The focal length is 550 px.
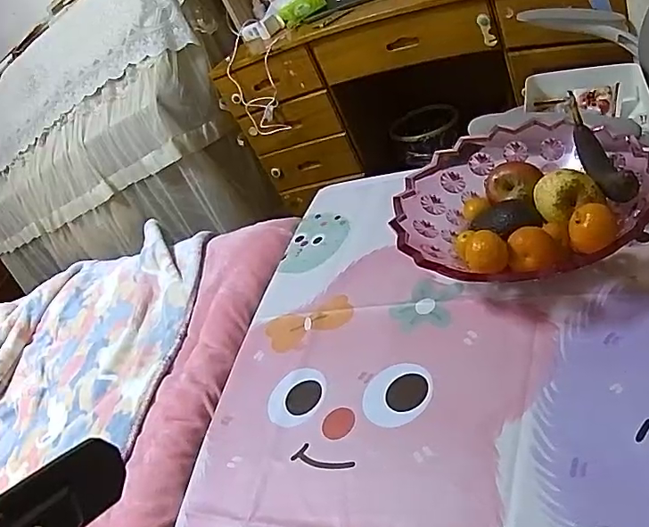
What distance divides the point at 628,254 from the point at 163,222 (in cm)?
173.3

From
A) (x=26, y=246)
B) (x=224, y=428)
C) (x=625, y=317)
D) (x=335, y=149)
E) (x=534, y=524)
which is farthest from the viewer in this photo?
(x=26, y=246)

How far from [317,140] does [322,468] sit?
1342mm

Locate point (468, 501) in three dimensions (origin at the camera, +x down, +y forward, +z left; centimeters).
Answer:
(18.1, 37.7, -10.7)

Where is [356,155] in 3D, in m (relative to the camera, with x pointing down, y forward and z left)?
(-0.337, 1.686, -0.084)

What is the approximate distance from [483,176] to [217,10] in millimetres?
1459

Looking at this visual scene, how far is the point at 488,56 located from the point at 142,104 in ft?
3.408

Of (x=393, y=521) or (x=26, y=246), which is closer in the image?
(x=393, y=521)

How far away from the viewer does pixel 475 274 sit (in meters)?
0.452

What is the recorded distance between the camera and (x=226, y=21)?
5.750 feet

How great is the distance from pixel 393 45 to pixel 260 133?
1.695ft

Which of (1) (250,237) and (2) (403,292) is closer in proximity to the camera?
(2) (403,292)

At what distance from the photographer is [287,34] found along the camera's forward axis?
1550 mm

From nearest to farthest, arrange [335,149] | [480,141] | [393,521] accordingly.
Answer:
[393,521] < [480,141] < [335,149]

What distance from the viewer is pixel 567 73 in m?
1.067

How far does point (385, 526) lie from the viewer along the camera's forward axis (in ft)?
1.294

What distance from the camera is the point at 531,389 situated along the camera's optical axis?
42.3 centimetres

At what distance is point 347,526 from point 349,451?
72mm

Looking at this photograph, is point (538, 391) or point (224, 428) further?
point (224, 428)

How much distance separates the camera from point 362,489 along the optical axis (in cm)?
43.0

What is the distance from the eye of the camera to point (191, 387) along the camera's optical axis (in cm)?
86.7

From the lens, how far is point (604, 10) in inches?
43.25

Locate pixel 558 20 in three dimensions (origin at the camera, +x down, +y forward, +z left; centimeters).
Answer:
(-57.3, 105.5, -45.6)
